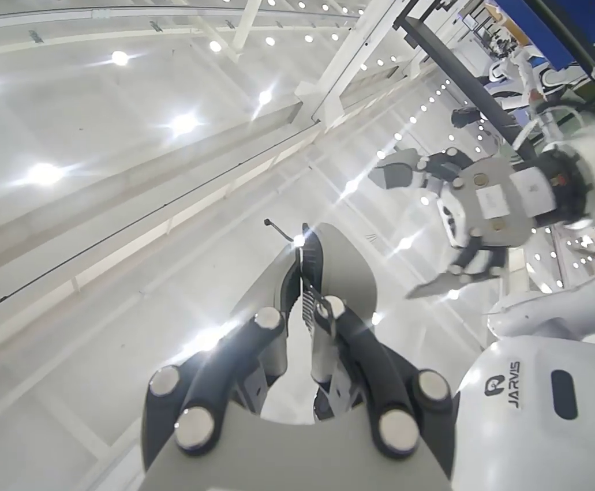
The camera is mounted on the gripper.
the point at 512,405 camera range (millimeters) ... 334
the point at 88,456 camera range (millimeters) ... 2387
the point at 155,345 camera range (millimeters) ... 2965
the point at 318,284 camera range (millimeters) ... 110
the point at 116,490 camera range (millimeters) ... 2373
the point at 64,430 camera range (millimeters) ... 2398
